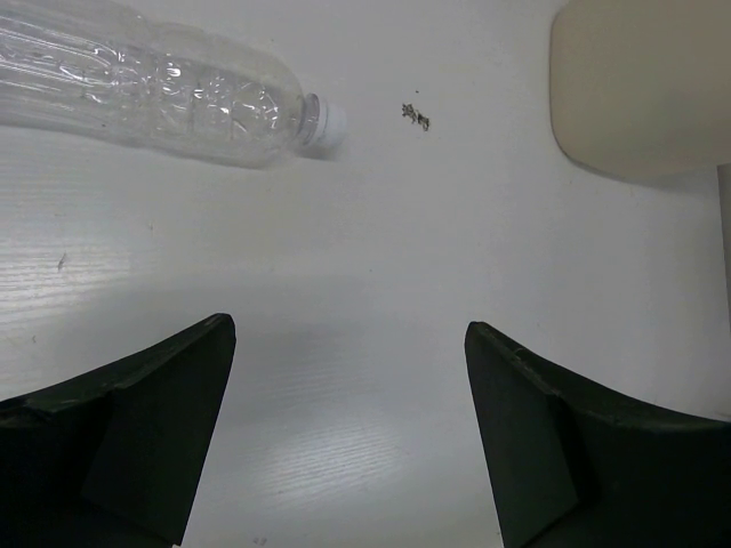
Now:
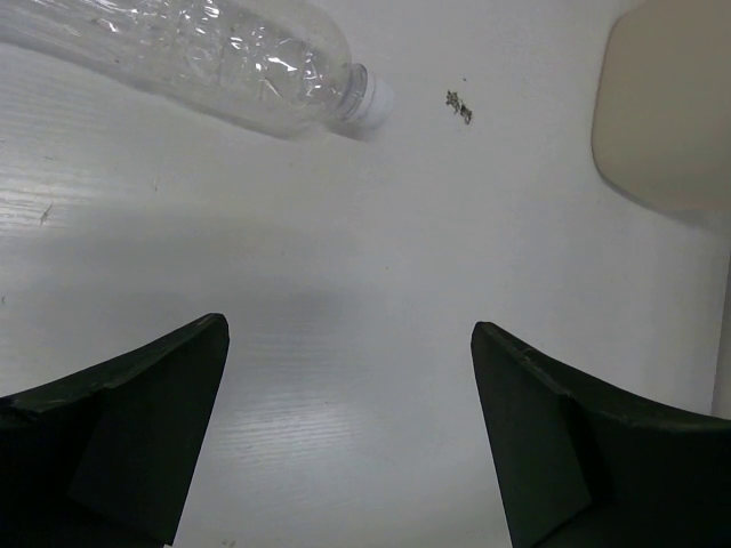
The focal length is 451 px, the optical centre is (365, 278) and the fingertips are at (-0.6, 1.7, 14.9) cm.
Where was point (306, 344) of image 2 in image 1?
[314, 363]
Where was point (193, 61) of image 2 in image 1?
[167, 115]
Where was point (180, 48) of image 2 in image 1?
[154, 106]
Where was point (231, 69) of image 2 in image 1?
[200, 116]
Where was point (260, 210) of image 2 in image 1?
[247, 236]
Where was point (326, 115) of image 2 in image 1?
[289, 142]
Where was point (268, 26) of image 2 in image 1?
[229, 76]
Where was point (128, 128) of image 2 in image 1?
[121, 180]
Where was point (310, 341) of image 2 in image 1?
[316, 361]
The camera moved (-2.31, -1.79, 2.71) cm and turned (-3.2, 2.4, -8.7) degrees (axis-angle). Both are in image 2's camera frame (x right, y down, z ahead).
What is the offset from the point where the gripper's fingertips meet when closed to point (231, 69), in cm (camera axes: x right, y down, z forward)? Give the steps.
In image 1: (200, 116)
Lens distortion: small
With the camera's turn undone = (200, 116) rotated by (3.2, -2.4, 8.7) degrees = (204, 59)
Shift in x = 204 - 231 = -27 px
Pixels from centre = 204 - 365 = -161 px
Depth = (focal length * move right - pixels from centre * move ahead) / shift = (451 * (-2.31) - (-161) * 2.71) / (-27) = (-1041.81 - (-436.31)) / (-27) = -605.5 / (-27) = 22.4 cm
Right of the camera = (x - centre x) * depth / focal length = (231 - 365) * 22.4 / 451 = -6.7 cm
Down from the camera = (y - centre y) * depth / focal length = (69 - 278) * 22.4 / 451 = -10.4 cm
Offset = (right, down, depth) - fingertips = (-6.7, -10.4, 22.4) - (-0.6, 1.7, 14.9) = (-6.1, -12.1, 7.5) cm
Between the fingers? no
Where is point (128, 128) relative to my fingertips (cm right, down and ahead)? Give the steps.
In image 1: (121, 180)
Lens distortion: small
With the camera's turn undone = (121, 180) rotated by (3.2, -2.4, 8.7) degrees = (112, 112)
Shift in x = 112 - 128 = -16 px
Pixels from centre = 112 - 365 = -253 px
Depth = (focal length * move right - pixels from centre * move ahead) / shift = (451 * (-2.31) - (-253) * 2.71) / (-16) = (-1041.81 - (-685.63)) / (-16) = -356.18 / (-16) = 22.3 cm
Right of the camera ~ -11.9 cm
Down from the camera ~ -7.6 cm
Offset = (right, down, depth) - fingertips = (-11.9, -7.6, 22.3) - (-0.6, 1.7, 14.9) = (-11.3, -9.3, 7.4) cm
Between the fingers? no
